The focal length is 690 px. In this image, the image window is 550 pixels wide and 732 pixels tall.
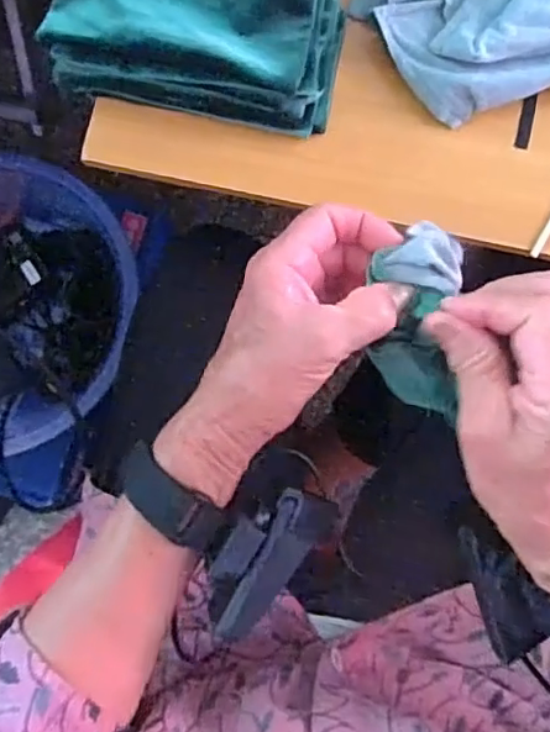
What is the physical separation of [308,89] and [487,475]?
0.246 metres

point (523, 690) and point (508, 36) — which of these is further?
point (523, 690)

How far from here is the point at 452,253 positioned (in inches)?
13.79

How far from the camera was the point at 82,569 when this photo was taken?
36.0 cm

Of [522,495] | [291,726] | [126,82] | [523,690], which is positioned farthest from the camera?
[523,690]

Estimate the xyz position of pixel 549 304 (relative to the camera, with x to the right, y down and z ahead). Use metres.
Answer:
(0.120, -0.029, 0.302)

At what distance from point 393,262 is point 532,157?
0.170 metres

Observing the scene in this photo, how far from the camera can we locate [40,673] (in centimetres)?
34.8

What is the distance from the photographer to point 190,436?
1.130 ft

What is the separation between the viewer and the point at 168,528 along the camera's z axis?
350 millimetres

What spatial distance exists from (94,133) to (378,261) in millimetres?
222

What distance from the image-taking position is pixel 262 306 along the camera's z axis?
33.7cm

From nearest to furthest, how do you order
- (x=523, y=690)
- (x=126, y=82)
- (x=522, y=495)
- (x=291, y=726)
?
(x=522, y=495) → (x=291, y=726) → (x=126, y=82) → (x=523, y=690)

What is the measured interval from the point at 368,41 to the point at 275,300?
23.4cm

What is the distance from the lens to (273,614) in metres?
0.469

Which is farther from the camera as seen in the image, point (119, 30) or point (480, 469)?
point (119, 30)

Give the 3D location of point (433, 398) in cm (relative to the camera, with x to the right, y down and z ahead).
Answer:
(7.9, 1.3, 35.4)

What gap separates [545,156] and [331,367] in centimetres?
23.5

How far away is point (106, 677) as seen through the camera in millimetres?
358

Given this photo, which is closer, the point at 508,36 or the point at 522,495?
the point at 522,495

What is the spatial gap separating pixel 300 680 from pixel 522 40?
1.300 ft

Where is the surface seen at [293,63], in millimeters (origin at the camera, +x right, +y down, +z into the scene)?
(11, -183, 391)

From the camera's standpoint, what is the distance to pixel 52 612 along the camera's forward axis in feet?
1.180
